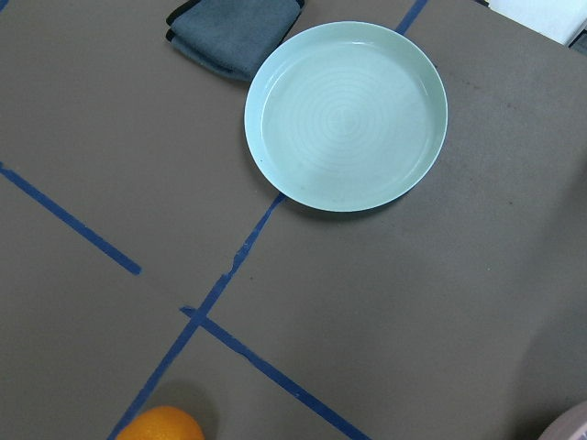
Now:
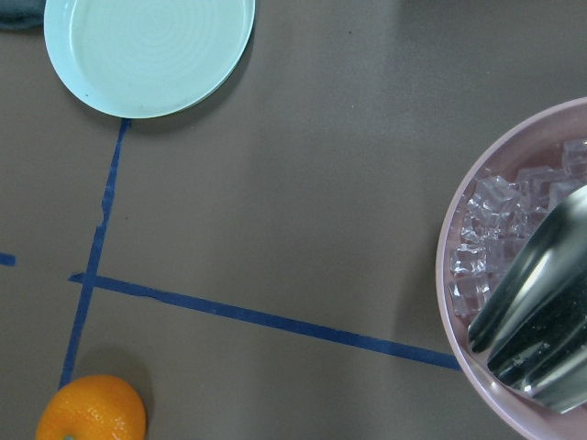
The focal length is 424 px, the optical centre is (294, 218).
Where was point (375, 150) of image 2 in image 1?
[494, 317]
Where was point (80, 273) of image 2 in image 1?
[192, 308]
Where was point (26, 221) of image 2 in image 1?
[163, 242]
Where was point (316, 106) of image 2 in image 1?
[456, 255]
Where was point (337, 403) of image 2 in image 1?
out of view
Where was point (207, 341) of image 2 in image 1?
[280, 419]
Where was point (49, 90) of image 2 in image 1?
[227, 138]
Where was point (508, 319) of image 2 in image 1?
out of view
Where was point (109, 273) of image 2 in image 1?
[217, 320]
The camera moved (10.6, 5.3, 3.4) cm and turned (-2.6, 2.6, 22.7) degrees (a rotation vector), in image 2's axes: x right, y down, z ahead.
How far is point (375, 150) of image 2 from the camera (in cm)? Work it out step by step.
Match in image 1: (494, 317)
Lens distortion: small
With the camera's turn undone = (494, 317) rotated by (2.6, -2.6, -22.7) degrees = (489, 217)
Disparity in x = 489 - 375 = 114 px
Pixels from centre = 489 - 294 = 195 px
Depth = (focal length * move right - pixels from centre * move ahead) / disparity = (424 * 10.6 - 195 * 3.4) / 114 = (4494.4 - 663) / 114 = 3831.4 / 114 = 33.6 cm
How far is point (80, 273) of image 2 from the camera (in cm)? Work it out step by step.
Match in image 1: (192, 308)
Lens distortion: small
With the camera's turn undone = (192, 308) rotated by (2.6, -2.6, -22.7) degrees = (212, 325)
Disparity in x = 212 - 80 = 132 px
Pixels from centre = 212 - 294 = -82 px
Depth = (focal length * move right - pixels from centre * move ahead) / disparity = (424 * 10.6 - (-82) * 3.4) / 132 = (4494.4 - (-278.8)) / 132 = 4773.2 / 132 = 36.2 cm
